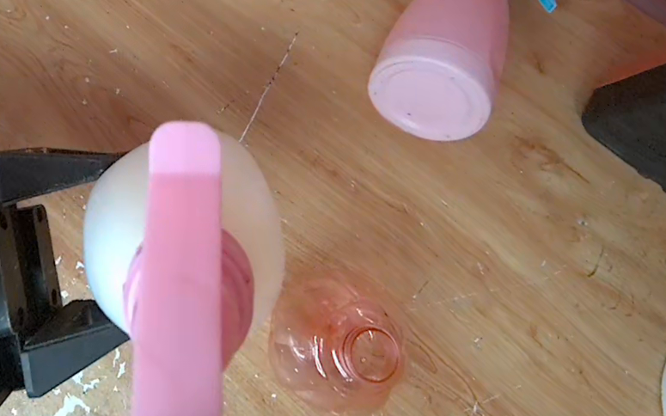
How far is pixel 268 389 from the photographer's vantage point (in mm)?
438

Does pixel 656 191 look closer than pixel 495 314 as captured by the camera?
No

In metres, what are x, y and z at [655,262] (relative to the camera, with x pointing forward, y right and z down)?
(0.517, 0.226, 0.033)

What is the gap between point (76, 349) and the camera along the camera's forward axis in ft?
0.780

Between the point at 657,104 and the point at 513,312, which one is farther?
the point at 513,312

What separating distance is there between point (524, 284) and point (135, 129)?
316mm

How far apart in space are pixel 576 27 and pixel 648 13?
7.1 centimetres

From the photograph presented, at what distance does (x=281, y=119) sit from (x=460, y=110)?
0.429ft

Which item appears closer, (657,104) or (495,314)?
(657,104)

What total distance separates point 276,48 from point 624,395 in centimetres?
34.5

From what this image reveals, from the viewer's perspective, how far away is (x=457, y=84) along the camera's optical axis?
1.357 ft

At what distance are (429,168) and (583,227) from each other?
12.0 cm

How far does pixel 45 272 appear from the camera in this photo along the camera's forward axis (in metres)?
0.251

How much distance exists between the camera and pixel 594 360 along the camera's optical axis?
1.625 ft

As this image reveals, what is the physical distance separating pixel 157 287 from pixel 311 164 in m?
0.383

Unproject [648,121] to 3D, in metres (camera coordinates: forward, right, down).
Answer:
(0.443, 0.196, -0.057)

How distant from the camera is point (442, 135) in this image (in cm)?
45.8

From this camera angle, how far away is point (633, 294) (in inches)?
20.07

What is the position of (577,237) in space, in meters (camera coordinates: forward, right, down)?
(0.507, 0.173, 0.017)

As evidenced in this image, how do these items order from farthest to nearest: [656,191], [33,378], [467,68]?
1. [656,191]
2. [467,68]
3. [33,378]

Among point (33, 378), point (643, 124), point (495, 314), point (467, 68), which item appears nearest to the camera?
point (33, 378)

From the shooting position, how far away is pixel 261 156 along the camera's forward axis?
1.505 feet

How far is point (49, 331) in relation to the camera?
9.50 inches
